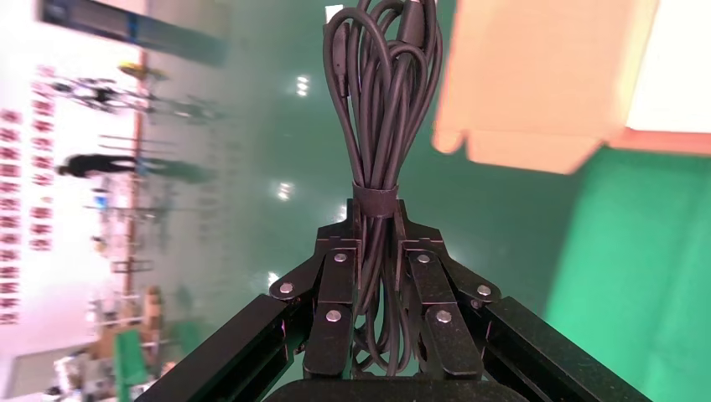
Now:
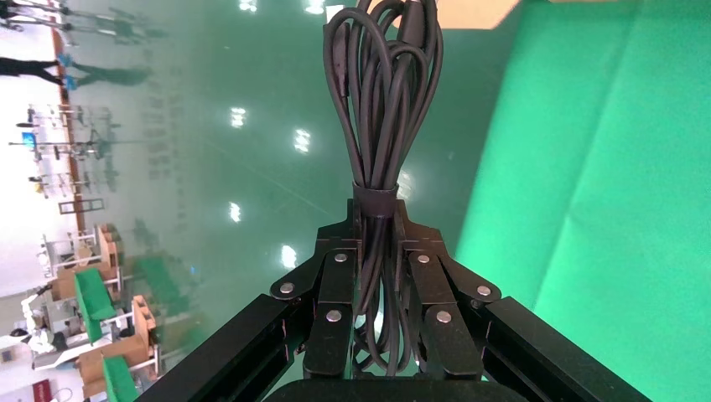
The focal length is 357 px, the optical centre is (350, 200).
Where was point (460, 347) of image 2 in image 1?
on the gripper
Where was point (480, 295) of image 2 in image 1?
on the gripper
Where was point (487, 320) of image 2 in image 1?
on the gripper
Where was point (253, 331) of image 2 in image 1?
on the gripper
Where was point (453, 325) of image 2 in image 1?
on the gripper
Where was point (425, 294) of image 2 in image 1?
on the gripper
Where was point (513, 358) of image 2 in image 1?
on the gripper
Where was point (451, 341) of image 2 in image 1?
on the gripper
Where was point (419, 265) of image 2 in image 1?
on the gripper
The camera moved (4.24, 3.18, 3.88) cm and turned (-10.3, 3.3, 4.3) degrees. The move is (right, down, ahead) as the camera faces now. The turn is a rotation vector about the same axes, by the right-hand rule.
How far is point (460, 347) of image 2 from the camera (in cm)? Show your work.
Same point in image 1: it moves with the camera, so can't triangulate
Depth by eye ~ 8.4 cm
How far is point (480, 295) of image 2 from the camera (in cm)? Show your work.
Same point in image 1: it moves with the camera, so can't triangulate
Depth by eye ~ 10.5 cm
